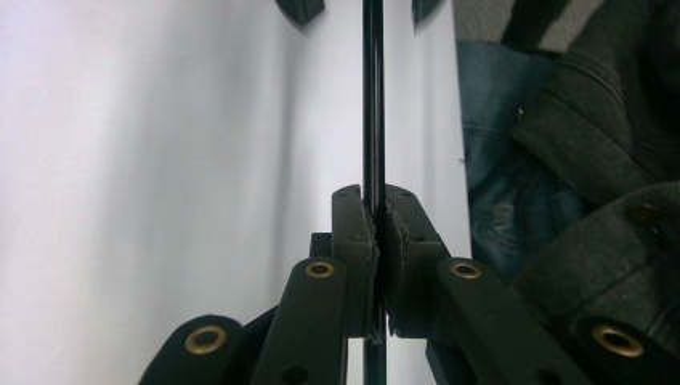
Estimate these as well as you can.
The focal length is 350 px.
distance from camera to the rod near (371, 97): 105 mm.
point (212, 71) observed depth: 201 mm.
closer: point (371, 196) or point (547, 97): Point (371, 196).
point (164, 148) ↔ the rod near (371, 97) distance: 136 mm.
point (313, 116) camera range: 198 mm.
